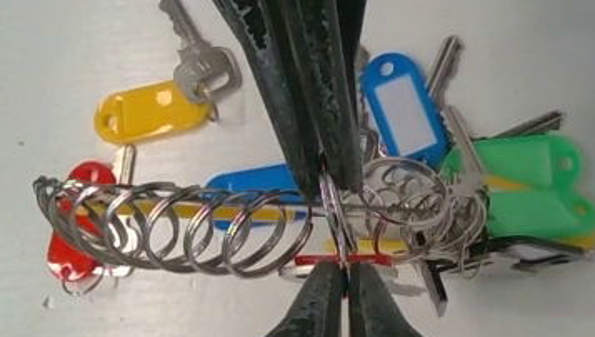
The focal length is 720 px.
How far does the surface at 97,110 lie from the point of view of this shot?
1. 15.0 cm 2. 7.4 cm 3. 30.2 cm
3
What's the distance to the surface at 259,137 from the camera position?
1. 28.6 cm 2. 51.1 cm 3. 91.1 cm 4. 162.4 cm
1
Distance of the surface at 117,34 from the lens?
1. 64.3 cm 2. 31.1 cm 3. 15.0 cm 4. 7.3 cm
2
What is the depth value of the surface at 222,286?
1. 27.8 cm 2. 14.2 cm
1
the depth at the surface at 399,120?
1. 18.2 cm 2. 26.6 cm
2
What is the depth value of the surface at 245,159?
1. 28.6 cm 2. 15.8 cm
1
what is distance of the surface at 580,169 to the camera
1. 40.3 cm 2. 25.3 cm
2
